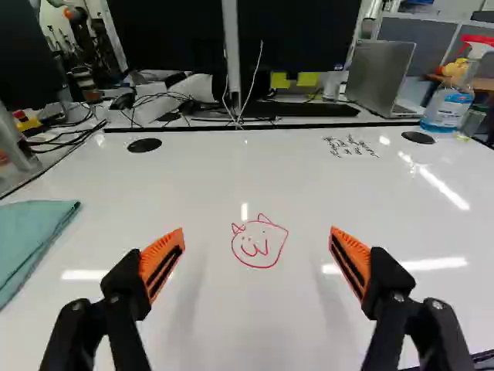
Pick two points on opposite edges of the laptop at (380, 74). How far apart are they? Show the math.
Real size ≈ 26.8 cm
Endpoints: (379, 41), (382, 116)
Size in the image = √((382 − 379)² + (116 − 41)²) = 75 px
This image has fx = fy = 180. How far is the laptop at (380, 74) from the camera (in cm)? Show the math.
Depth = focal length × real size / size in the image = 180 × 26.8 / 75 = 64.3 cm
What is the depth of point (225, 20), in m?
0.468
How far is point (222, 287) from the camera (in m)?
0.226
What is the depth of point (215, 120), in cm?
65.4
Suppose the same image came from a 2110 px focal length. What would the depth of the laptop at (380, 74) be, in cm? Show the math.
Depth = focal length × real size / size in the image = 2110 × 26.8 / 75 = 754.0 cm
